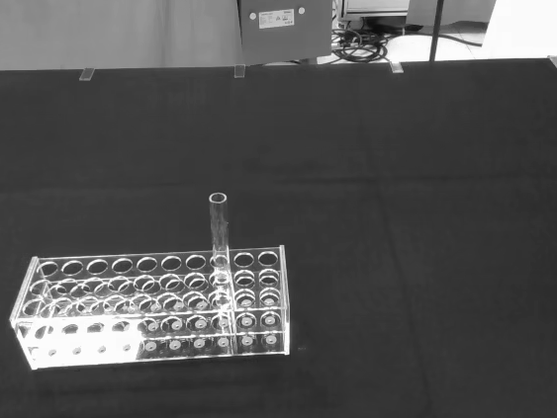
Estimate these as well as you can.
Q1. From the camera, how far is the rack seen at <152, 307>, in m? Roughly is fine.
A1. About 0.58 m.

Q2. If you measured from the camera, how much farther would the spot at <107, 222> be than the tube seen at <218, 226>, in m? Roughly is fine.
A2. About 0.18 m.

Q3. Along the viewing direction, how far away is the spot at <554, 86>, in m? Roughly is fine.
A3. About 1.00 m.

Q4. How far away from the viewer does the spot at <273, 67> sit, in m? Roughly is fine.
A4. About 1.06 m.

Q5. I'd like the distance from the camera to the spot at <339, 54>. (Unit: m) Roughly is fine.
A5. About 2.35 m.

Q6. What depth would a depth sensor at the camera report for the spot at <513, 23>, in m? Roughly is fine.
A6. About 1.67 m.

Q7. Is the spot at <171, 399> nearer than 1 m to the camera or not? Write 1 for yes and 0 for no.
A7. 1

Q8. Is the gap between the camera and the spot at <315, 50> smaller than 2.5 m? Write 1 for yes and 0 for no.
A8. 1

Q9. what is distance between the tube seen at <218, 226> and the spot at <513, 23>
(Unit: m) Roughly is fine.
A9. About 1.41 m.

